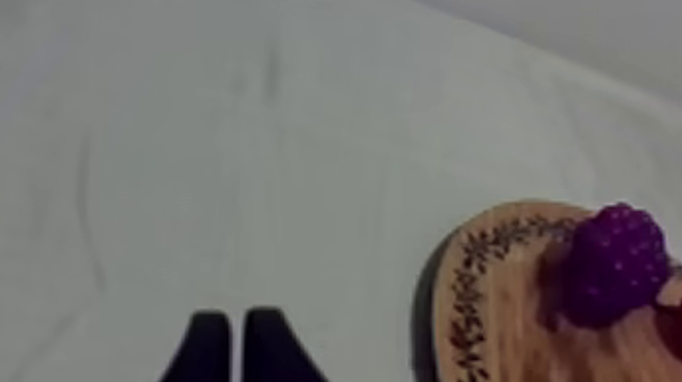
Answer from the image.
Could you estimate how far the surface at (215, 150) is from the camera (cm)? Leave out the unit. 44.0
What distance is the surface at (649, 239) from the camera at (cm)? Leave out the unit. 43.1
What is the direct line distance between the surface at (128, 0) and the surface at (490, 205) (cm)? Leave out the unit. 28.7
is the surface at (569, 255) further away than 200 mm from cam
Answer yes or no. Yes
